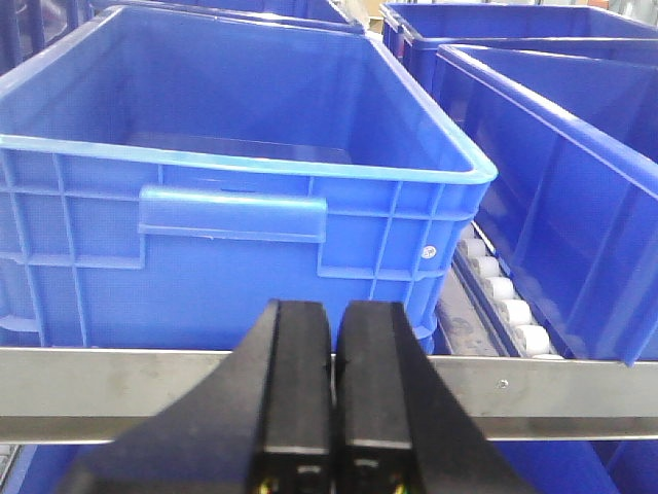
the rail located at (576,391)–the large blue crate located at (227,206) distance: 0.310 m
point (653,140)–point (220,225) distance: 0.715 m
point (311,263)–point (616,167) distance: 0.225 m
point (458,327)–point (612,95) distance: 0.579 m
